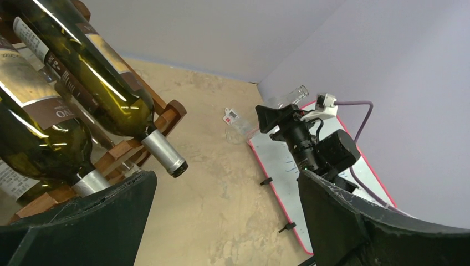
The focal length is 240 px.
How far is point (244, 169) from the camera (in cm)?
76.3
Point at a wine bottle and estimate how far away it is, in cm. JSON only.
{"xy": [51, 27], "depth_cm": 26.4}
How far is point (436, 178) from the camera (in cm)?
64.7
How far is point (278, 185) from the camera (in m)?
0.76
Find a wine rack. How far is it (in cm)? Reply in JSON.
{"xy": [129, 149], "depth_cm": 29.3}
